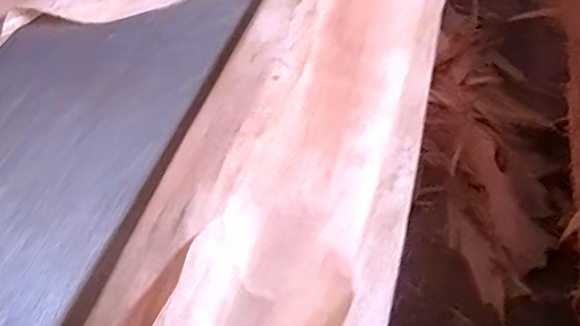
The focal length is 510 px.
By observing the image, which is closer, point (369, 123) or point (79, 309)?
point (79, 309)

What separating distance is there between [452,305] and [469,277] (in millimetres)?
82

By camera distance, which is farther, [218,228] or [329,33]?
[329,33]

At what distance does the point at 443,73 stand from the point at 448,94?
0.09 m

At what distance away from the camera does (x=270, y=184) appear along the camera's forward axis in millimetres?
699

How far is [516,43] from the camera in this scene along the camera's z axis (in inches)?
79.87

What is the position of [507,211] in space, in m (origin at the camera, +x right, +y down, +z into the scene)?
(0.594, 0.126, 1.625)

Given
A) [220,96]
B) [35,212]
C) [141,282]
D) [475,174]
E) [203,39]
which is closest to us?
[141,282]

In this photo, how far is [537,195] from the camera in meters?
1.61

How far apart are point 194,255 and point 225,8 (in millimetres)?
480

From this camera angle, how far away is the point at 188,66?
79.9 cm

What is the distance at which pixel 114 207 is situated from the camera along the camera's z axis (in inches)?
26.09

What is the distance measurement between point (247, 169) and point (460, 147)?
1.19 m

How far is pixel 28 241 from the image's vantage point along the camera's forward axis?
61.9 centimetres

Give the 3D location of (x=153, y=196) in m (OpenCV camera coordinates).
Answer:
(-0.179, 0.044, 0.649)

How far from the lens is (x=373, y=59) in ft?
2.82

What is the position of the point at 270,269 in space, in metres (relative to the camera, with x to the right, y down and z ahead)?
(-0.029, 0.130, 0.650)

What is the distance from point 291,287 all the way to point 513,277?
1.04 metres

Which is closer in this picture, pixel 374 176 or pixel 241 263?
pixel 241 263

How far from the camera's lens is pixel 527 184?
1638 millimetres

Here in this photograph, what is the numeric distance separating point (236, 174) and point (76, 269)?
0.24m

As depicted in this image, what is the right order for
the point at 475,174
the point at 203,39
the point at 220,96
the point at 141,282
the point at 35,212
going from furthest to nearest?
the point at 475,174 > the point at 203,39 > the point at 220,96 > the point at 35,212 > the point at 141,282

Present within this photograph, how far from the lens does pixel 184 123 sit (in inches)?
28.75
